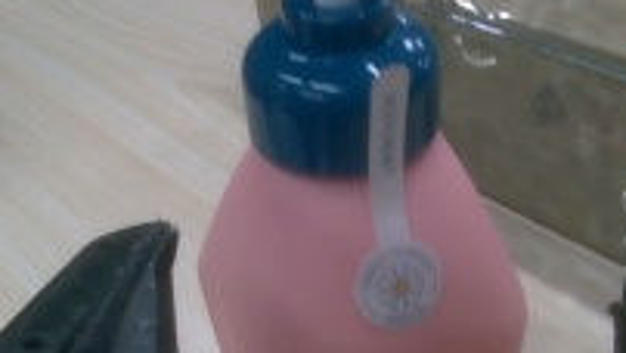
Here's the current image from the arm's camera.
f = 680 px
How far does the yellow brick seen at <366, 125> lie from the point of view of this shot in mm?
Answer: no yellow brick in this image
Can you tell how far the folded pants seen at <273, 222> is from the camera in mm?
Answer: no folded pants in view
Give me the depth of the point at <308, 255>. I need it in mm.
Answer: 129 millimeters
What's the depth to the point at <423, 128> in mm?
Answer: 125 millimeters
